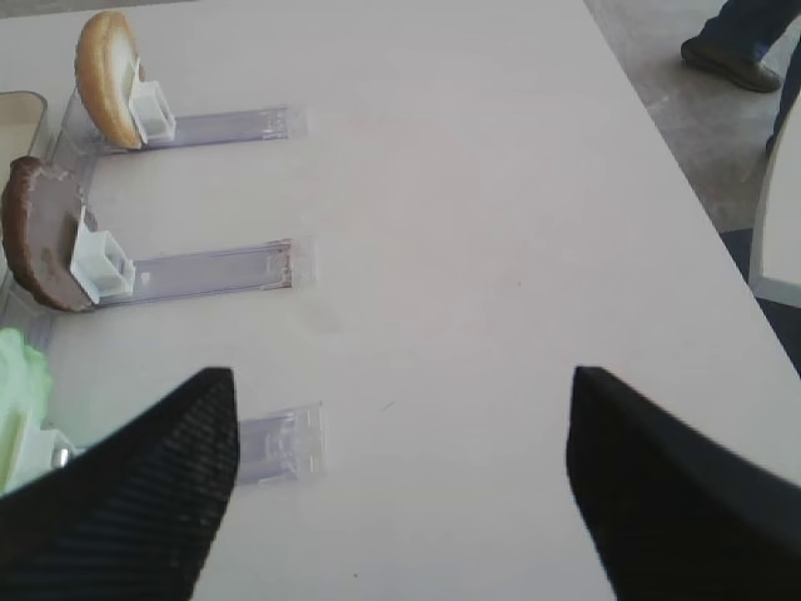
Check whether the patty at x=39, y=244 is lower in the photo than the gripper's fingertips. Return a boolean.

False.

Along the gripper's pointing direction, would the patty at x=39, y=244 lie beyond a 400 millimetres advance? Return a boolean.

False

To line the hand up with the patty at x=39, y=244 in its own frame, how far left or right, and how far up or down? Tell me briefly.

Go 0.192 metres to the left and 0.034 metres down.

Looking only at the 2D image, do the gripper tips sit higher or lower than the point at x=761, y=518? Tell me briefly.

The gripper tips are higher in the 2D image.

